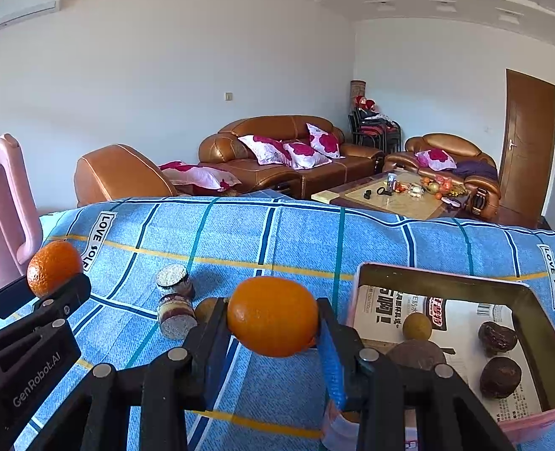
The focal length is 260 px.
the spot at <148, 187> further than 0.54 m from cam
Answer yes or no.
Answer:
Yes.
Please report the distance between the lens and the small yellow fruit near <417, 326>. (in meters) Digits only.
Answer:
0.18
Distance of the small yellow fruit near <417, 326> relative to the spot at <385, 119>, in meters? Digits only.
Answer:
3.97
Say the depth of the spot at <276, 74>. (in meters) Digits only.
Answer:
2.76
Work out how far the spot at <209, 398> is from the camera's viewpoint. (in meters) Digits only.
Answer:
0.07
Distance of the spot at <385, 119> from the lens, in meters? Digits only.
Answer:
3.44
